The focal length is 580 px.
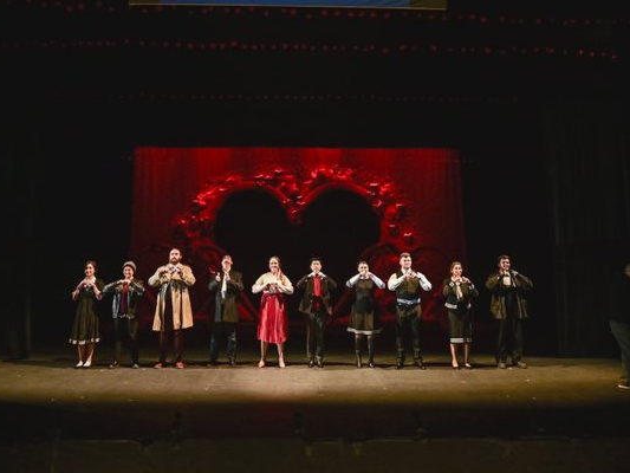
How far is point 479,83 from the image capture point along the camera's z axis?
7.43 metres

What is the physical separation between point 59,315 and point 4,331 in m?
1.71

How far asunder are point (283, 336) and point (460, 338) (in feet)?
7.03

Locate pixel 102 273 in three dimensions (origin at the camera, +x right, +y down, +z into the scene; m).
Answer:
(-3.41, 0.60, 9.26)

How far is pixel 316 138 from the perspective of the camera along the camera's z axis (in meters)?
8.82

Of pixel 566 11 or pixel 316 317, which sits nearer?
pixel 566 11

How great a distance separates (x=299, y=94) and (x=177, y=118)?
6.46 feet

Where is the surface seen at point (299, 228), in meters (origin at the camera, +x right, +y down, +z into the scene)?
(-0.26, -0.13, 9.59)

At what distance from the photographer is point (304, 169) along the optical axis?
376 inches

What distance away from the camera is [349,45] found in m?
6.56

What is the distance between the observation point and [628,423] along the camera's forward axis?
13.2 feet

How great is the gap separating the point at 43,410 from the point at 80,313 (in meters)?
2.43

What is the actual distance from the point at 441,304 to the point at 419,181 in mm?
2029

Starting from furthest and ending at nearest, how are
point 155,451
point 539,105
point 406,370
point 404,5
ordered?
point 539,105
point 406,370
point 404,5
point 155,451

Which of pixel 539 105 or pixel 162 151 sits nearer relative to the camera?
pixel 539 105

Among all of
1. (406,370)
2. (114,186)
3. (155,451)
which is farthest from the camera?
(114,186)

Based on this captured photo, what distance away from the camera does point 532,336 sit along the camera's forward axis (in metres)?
9.21

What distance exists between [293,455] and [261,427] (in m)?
0.63

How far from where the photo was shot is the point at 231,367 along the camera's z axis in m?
7.01

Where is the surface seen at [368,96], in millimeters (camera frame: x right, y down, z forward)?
(704, -1855, 7672)

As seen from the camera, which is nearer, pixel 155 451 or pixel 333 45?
pixel 155 451

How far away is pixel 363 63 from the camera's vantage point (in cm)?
714

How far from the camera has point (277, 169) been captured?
31.1ft
